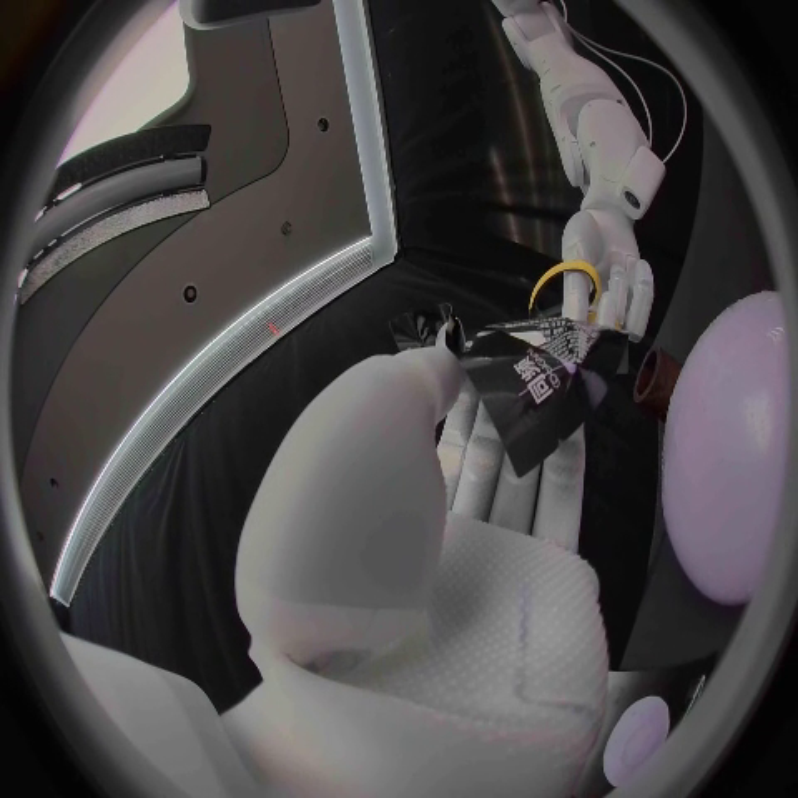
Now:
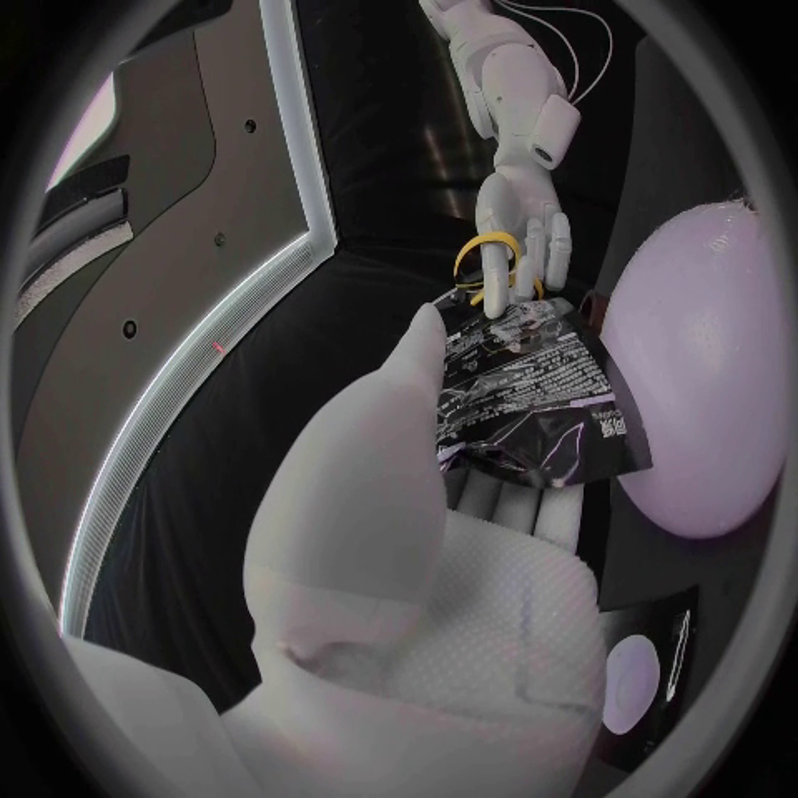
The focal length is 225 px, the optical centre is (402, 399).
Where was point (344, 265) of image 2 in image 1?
[403, 274]
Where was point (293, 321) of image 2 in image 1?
[348, 319]
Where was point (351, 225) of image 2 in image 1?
[413, 235]
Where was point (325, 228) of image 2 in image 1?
[387, 235]
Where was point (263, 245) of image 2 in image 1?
[326, 241]
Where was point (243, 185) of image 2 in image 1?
[312, 180]
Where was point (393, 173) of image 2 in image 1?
[458, 191]
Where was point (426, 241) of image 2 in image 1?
[486, 263]
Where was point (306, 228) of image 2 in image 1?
[369, 232]
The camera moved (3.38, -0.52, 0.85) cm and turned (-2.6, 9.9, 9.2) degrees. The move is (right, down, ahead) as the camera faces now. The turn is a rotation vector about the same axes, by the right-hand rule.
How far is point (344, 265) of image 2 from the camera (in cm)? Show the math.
Match in image 1: (403, 274)
Lens distortion: too large to triangulate
Depth ≈ 144.0 cm
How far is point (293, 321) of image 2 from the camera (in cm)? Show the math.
Match in image 1: (348, 319)
Lens distortion: too large to triangulate
Depth ≈ 115.1 cm
